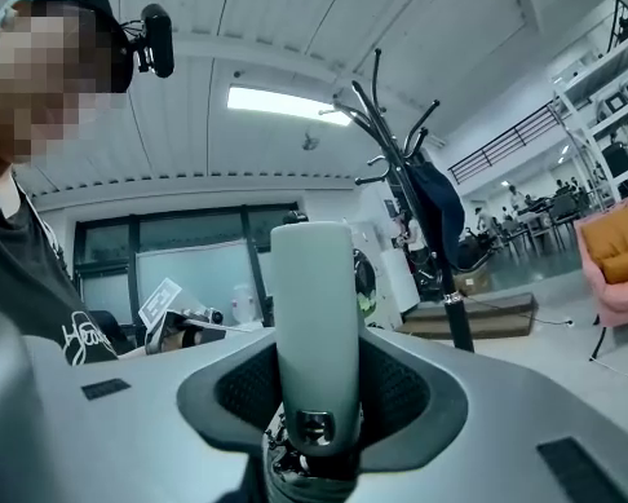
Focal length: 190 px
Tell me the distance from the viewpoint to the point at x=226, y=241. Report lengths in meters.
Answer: It's roughly 2.76 m from the lens.
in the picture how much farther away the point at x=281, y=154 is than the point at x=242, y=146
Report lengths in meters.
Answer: Just about 0.34 m.
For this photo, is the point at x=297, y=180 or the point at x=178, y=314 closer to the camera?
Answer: It's the point at x=178, y=314.
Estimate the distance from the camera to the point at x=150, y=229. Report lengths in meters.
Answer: Its depth is about 2.35 m.
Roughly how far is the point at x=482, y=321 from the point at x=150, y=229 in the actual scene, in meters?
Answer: The distance is about 4.40 m.
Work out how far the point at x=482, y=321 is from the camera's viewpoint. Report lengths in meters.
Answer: Maybe 1.72 m.
